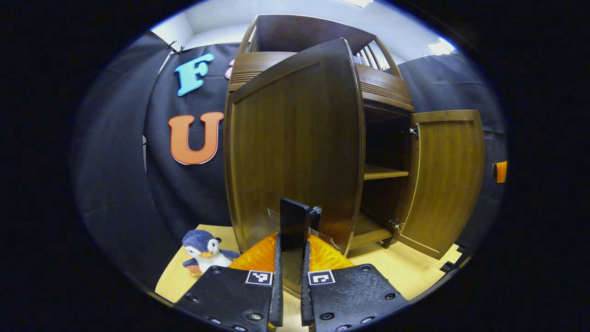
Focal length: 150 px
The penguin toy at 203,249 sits 25.6cm from the camera.
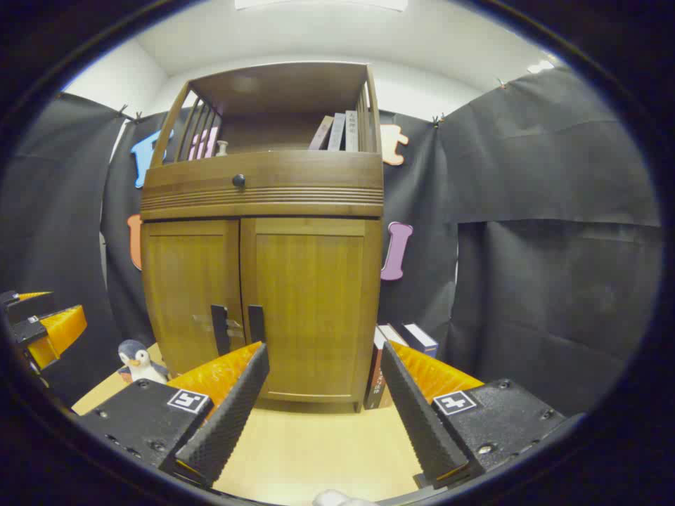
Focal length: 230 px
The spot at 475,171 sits 81.9cm from the camera.
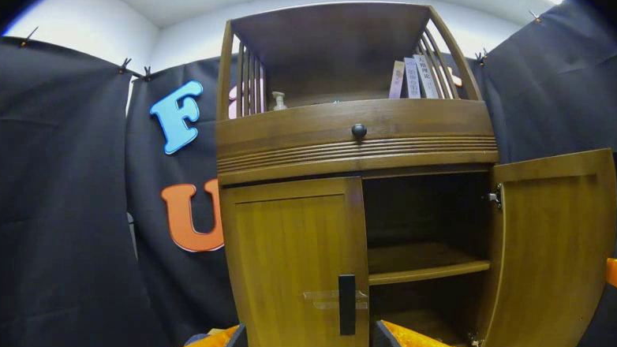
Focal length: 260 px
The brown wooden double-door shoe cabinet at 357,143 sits 43.4cm from the camera.
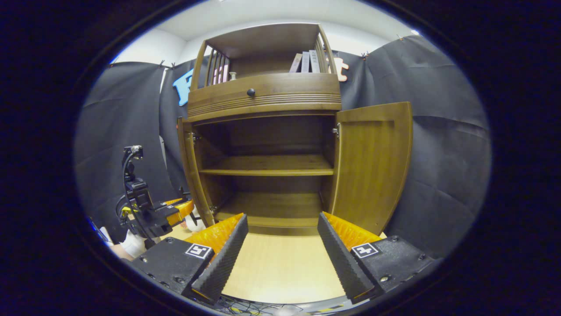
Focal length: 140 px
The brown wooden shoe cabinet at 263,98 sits 40.1cm from the camera.
